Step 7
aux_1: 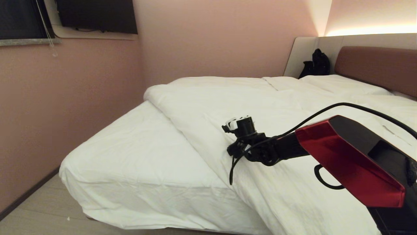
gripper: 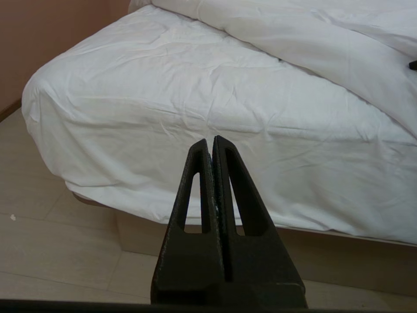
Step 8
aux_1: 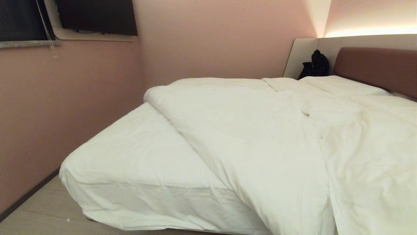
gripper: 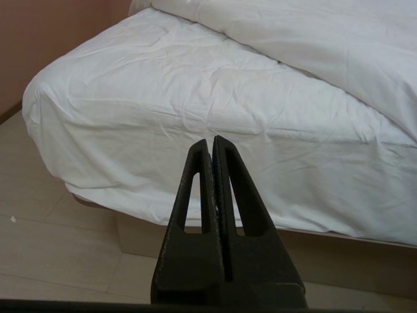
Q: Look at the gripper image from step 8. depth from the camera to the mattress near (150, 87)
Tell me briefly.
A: About 0.537 meters.
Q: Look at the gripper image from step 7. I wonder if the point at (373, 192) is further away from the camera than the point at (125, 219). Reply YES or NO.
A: NO.
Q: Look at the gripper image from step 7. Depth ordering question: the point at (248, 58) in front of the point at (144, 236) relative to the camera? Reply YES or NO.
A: YES.
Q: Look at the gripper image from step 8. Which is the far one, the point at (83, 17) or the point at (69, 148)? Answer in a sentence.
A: I think the point at (83, 17).
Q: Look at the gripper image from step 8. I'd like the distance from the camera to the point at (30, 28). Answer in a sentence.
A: The point at (30, 28) sits about 1.515 meters away.
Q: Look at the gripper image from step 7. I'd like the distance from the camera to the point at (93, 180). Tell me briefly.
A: About 0.603 meters.
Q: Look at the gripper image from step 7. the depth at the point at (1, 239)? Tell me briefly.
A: About 0.843 meters.
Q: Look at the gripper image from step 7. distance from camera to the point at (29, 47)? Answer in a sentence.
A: Its depth is about 1.525 meters.
